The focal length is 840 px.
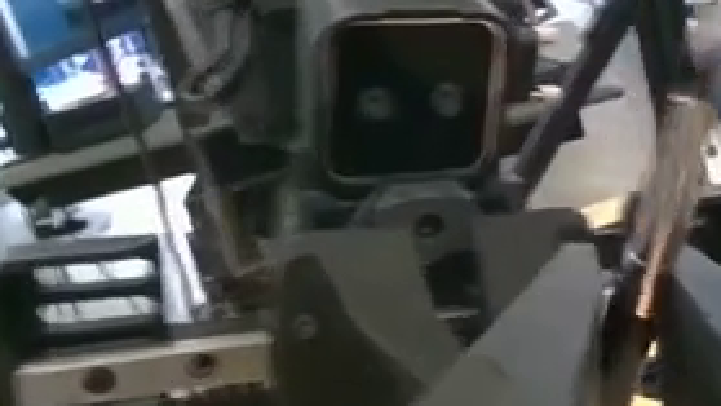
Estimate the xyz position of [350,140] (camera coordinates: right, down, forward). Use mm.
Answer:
(-2, -16, 214)

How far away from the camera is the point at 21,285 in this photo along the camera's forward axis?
19.8 centimetres

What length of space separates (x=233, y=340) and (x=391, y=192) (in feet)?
0.170

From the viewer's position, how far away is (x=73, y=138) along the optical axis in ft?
3.705

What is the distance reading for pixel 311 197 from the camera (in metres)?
0.225

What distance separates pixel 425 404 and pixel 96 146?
43.29 inches

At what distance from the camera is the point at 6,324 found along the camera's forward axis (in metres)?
0.196

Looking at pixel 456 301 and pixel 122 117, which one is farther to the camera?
pixel 122 117

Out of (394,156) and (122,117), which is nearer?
(394,156)

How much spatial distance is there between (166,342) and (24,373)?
28 mm

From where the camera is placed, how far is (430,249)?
20.7 cm

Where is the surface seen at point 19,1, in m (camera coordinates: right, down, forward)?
(-0.394, -0.242, 1.077)

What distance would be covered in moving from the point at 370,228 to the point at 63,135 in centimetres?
99.7

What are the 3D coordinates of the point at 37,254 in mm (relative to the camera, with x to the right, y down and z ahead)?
(-67, 10, 200)

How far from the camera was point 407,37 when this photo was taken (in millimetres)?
203

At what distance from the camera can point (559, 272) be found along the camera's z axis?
0.306 ft

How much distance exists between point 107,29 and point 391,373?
3.666 feet

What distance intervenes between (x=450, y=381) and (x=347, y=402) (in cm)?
11.3

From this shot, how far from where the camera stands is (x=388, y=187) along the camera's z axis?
0.222 m

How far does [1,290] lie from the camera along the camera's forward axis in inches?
7.71
